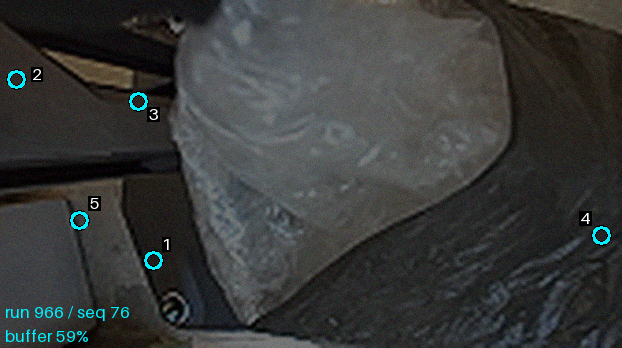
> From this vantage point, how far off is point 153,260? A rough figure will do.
approximately 0.58m
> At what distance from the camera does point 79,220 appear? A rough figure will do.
approximately 1.07m
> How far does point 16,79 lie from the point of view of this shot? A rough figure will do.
approximately 0.13m
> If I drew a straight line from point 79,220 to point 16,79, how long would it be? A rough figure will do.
approximately 1.15m
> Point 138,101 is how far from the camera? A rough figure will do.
approximately 0.17m
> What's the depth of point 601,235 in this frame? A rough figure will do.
approximately 0.16m
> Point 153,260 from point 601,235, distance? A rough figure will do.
approximately 0.60m
